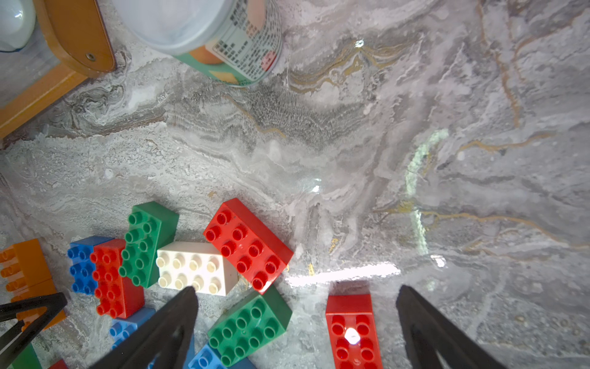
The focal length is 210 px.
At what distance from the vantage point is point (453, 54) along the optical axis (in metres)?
0.124

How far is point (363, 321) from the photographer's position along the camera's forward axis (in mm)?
133

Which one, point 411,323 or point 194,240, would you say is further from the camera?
point 194,240

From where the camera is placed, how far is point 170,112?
181mm

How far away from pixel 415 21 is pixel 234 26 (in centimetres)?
11.0

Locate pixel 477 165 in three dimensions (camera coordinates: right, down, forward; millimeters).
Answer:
(112, -9, 127)

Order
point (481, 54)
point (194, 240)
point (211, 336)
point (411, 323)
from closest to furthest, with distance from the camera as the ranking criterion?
point (411, 323) < point (481, 54) < point (211, 336) < point (194, 240)

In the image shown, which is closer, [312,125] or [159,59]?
[312,125]

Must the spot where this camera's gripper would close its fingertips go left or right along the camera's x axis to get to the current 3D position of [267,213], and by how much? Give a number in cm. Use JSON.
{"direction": "left", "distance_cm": 2.3}

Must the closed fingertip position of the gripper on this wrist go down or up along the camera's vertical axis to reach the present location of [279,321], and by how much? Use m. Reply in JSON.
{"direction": "down", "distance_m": 0.045}

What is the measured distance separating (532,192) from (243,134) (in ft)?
0.622

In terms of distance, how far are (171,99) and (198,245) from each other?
120 millimetres

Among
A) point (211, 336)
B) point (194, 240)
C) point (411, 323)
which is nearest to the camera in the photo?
point (411, 323)

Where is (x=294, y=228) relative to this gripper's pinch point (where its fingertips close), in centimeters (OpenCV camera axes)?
(-0.1, -1.6, 6.7)

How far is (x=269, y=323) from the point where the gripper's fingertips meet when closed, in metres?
0.075

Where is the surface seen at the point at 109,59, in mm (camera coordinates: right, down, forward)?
(-166, -100, 184)

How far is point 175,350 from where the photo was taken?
82mm

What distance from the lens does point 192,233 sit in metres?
0.188

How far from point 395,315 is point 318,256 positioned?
0.216ft

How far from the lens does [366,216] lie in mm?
147

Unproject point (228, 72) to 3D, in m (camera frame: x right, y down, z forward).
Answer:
(-0.041, -0.063, 0.128)

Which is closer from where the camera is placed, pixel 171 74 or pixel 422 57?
pixel 422 57

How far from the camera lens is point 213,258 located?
0.528ft

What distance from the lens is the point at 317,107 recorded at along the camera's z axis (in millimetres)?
148

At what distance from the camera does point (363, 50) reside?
137 millimetres

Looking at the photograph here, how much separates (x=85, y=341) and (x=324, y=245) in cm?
31.0

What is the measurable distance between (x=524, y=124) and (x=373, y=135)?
0.082m
